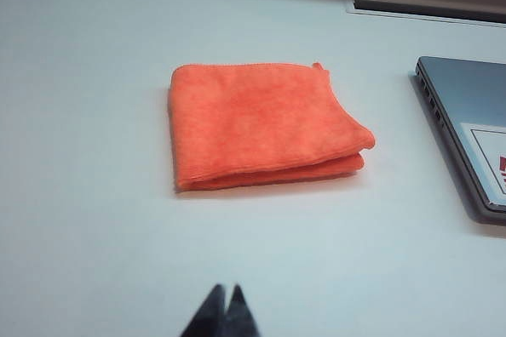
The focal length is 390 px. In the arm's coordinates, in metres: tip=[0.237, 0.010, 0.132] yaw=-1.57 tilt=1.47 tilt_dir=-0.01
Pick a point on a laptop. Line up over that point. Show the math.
Laptop: at (484, 122)
Where the gripper would land: below the picture
Offset right in the picture ≈ 0.202 m
Offset up in the picture ≈ 0.235 m
Picture right, in the arm's axes = (cos(yaw), sin(yaw)) = (cos(-1.57), sin(-1.57)) = (0.001, -1.000)
Picture up, in the arm's axes = (-sin(yaw), cos(yaw)) = (1.000, 0.001)
Move = offset right × picture right + offset up × picture up = 0.202 × (0.001, -1.000) + 0.235 × (1.000, 0.001) = (0.235, -0.202) m
New position = tip + move = (0.237, 0.010) + (0.235, -0.202) = (0.472, -0.192) m
Length of the move = √(0.235² + (-0.202)²) = 0.310 m
Already lined up (within 0.02 m)? 0.310 ≥ 0.02, so no
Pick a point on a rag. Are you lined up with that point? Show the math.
Rag: at (262, 122)
Where the gripper would land: below the picture
Offset right in the picture ≈ 0.010 m
Offset up in the picture ≈ 0.214 m
Picture right, in the arm's axes = (cos(yaw), sin(yaw)) = (cos(-1.57), sin(-1.57)) = (0.001, -1.000)
Picture up, in the arm's axes = (-sin(yaw), cos(yaw)) = (1.000, 0.001)
Move = offset right × picture right + offset up × picture up = 0.010 × (0.001, -1.000) + 0.214 × (1.000, 0.001) = (0.214, -0.010) m
New position = tip + move = (0.237, 0.010) + (0.214, -0.010) = (0.451, 0.000) m
Length of the move = √(0.214² + (-0.010)²) = 0.214 m
Lined up (within 0.02 m)? 0.214 ≥ 0.02, so no
